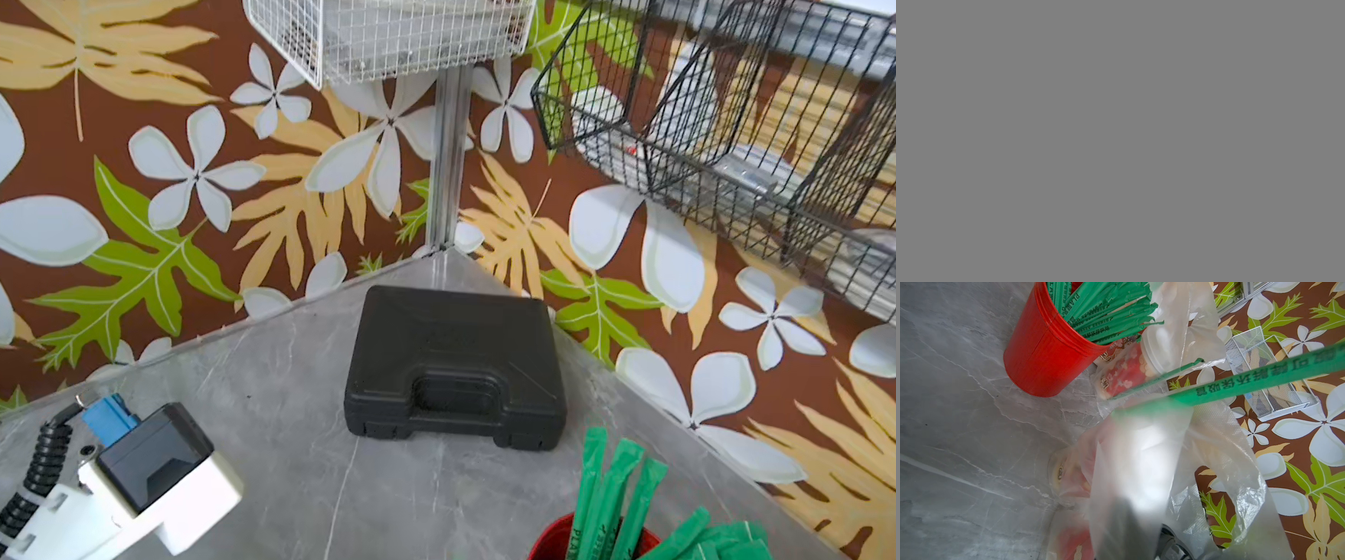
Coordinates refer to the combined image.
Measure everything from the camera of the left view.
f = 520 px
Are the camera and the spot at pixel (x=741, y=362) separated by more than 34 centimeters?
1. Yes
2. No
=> 1
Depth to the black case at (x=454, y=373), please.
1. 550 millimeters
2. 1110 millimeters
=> 1
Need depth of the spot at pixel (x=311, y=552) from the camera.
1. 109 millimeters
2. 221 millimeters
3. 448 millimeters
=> 3
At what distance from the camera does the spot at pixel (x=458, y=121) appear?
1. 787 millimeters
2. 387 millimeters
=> 1
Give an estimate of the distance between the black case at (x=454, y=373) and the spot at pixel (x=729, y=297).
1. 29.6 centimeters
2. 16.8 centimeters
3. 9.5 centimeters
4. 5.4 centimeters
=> 1
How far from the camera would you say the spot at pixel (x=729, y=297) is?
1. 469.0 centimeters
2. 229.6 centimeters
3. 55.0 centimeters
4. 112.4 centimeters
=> 3
